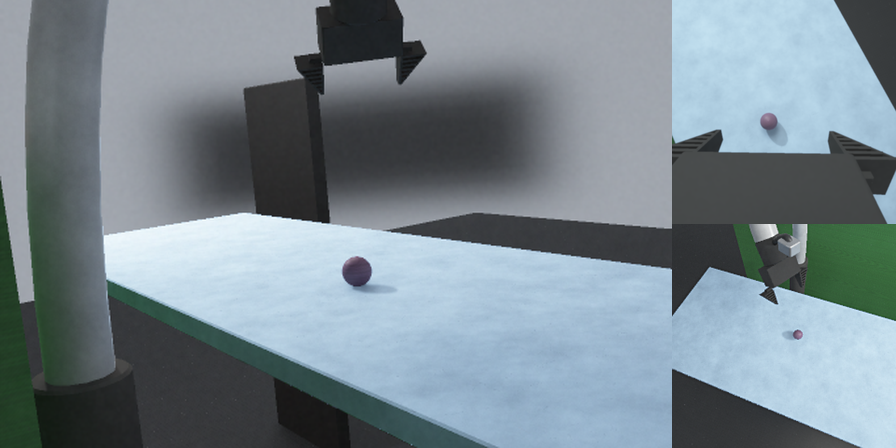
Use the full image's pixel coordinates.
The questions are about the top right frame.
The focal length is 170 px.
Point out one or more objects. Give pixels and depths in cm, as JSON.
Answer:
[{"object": "ball", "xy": [769, 121], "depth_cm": 36.8}]

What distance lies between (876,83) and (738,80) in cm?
34.8

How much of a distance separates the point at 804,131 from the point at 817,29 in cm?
26.4

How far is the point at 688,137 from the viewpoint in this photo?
15.67 inches

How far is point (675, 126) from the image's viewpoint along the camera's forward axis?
0.40 meters

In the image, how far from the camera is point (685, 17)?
435 millimetres

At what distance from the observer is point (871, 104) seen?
0.42 meters

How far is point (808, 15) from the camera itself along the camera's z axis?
445 millimetres

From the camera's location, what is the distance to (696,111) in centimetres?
40.6

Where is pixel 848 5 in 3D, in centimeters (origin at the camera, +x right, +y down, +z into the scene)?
(52.5, -86.5, 137.3)

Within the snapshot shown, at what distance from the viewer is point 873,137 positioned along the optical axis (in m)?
0.41

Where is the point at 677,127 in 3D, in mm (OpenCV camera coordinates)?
(-247, 36, 400)

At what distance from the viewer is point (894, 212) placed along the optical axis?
0.39 metres

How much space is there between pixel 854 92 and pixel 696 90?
0.39 m

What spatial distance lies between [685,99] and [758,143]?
0.668 feet
